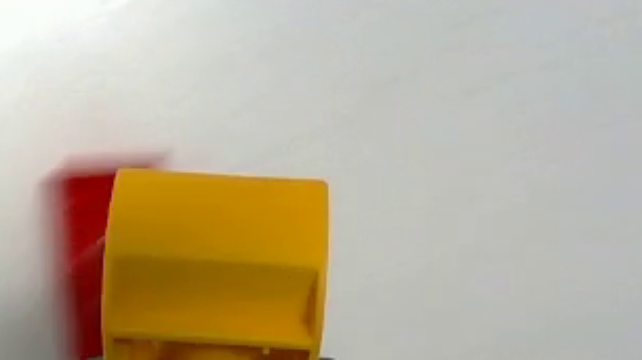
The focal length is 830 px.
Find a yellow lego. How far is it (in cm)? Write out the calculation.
Pixel: (217, 257)
Endpoints: (104, 328), (321, 342)
Size in the image = √((321 − 104)² + (342 − 328)²) = 217 px
Physical size ≈ 3.2 cm
Depth = focal length × physical size ÷ size in the image = 830 × 3.2 ÷ 217 = 12.2 cm
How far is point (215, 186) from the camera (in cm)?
12.3
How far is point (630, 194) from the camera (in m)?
0.333
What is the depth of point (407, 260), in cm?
30.9
